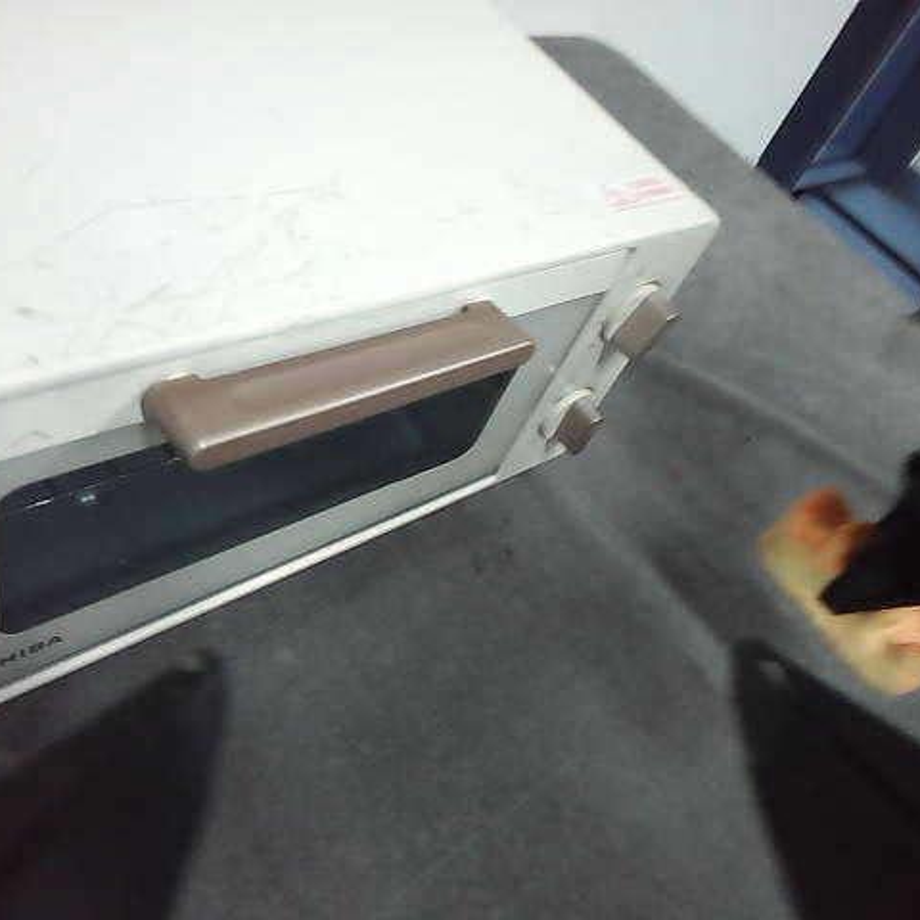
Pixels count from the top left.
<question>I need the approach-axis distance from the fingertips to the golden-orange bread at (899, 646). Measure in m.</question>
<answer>0.272 metres</answer>
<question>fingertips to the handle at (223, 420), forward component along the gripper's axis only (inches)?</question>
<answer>5.0 inches</answer>
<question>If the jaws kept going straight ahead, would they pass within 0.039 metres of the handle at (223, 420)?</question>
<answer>no</answer>
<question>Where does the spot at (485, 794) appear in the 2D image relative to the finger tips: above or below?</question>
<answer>below</answer>
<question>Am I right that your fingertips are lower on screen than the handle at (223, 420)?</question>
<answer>yes</answer>
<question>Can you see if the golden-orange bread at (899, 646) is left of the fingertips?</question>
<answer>no</answer>
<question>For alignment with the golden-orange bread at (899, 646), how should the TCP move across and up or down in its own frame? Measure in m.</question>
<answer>0.208 metres right, 0.169 metres down</answer>
